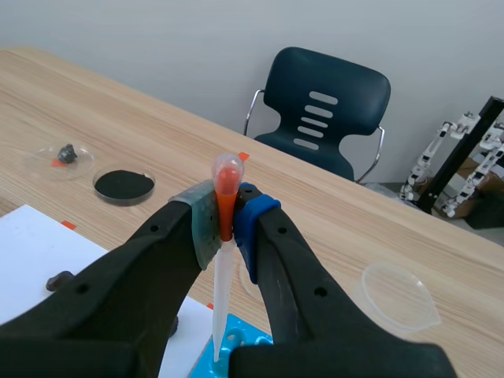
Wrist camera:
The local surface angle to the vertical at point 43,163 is 89°.
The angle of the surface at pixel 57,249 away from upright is 89°.
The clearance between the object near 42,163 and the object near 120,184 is 1.8 cm.
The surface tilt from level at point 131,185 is 3°.
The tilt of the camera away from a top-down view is 51°.
